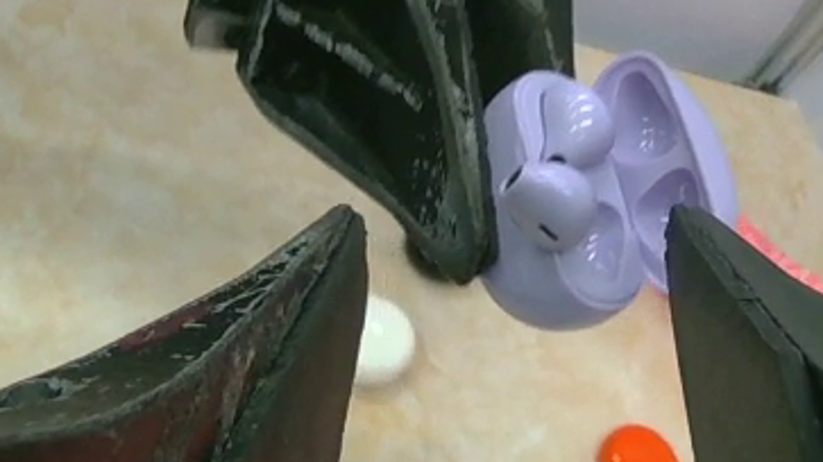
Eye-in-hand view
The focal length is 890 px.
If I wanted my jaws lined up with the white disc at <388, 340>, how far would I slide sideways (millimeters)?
78 millimeters to the left
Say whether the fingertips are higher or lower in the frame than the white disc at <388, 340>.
higher
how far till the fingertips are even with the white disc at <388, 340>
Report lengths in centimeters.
12.3 centimeters
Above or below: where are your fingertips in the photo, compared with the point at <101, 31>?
below
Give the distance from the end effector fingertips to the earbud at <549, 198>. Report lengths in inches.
0.3 inches
